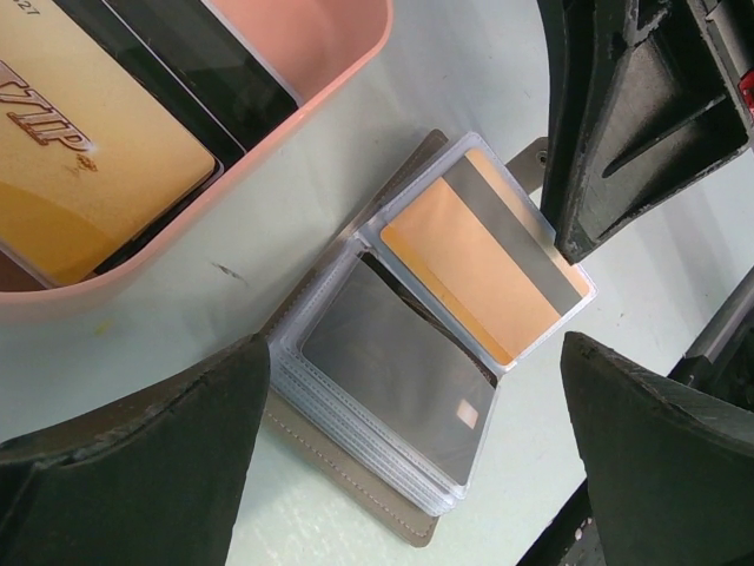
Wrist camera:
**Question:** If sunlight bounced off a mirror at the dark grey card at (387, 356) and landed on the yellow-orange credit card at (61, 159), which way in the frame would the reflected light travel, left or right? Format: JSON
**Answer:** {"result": "left"}

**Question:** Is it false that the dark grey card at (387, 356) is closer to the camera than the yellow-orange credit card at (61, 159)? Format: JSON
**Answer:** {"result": "yes"}

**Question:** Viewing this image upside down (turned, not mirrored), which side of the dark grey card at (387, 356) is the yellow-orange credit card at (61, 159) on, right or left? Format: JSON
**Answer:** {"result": "right"}

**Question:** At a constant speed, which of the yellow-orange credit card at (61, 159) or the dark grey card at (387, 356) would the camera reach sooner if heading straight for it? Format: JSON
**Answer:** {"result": "the yellow-orange credit card"}

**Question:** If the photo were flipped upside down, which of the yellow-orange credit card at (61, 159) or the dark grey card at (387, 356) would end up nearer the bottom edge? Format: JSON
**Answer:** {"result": "the yellow-orange credit card"}

